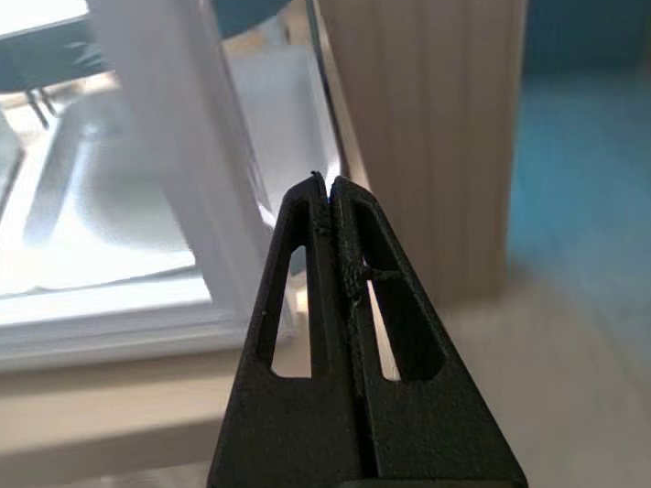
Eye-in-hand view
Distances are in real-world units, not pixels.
Going straight from the spot at (594, 226) to the spot at (76, 463) covers 58 in.
The spot at (594, 226) is at a depth of 64 in.
Between the spot at (116, 376) and the spot at (454, 6), the one more in the foreground is the spot at (116, 376).
Depth-wise, of the spot at (591, 87) and the spot at (145, 309), the nearer is the spot at (145, 309).
From the lens, the spot at (106, 388) is about 20 in away.
